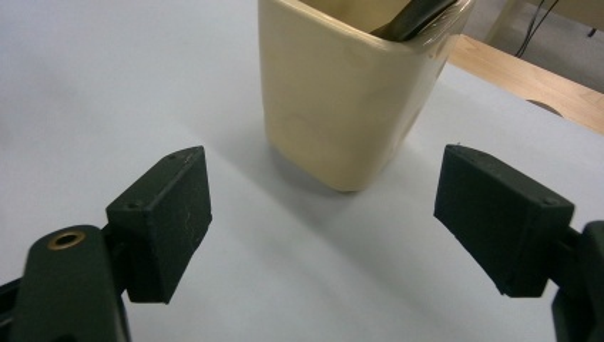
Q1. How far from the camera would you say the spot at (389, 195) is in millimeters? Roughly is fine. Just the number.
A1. 207

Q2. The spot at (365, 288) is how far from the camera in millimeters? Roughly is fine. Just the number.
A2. 171

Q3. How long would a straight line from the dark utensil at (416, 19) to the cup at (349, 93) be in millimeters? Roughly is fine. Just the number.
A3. 38

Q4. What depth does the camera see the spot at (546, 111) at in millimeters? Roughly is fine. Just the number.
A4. 267

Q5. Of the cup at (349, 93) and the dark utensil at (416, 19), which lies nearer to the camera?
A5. dark utensil

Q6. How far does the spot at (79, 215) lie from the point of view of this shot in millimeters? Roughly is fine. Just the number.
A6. 184

